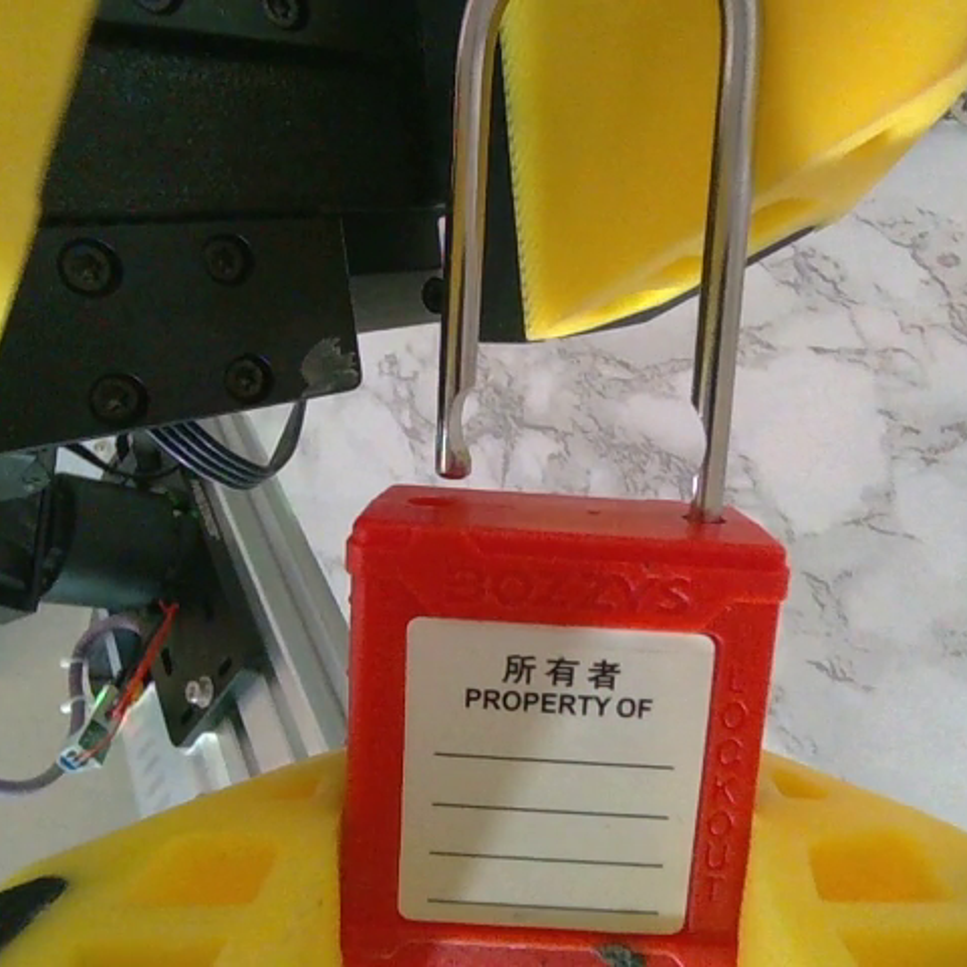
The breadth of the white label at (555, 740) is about 1.0 inches.
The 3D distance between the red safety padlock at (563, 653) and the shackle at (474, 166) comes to 1.9 inches.
